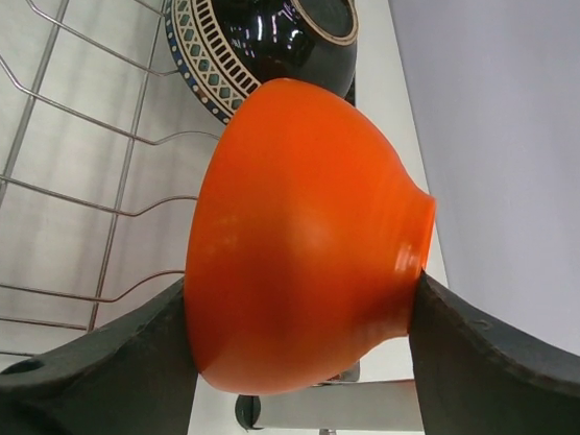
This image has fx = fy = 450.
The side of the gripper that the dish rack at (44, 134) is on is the left.
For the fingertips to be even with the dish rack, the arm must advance 3.7 inches.
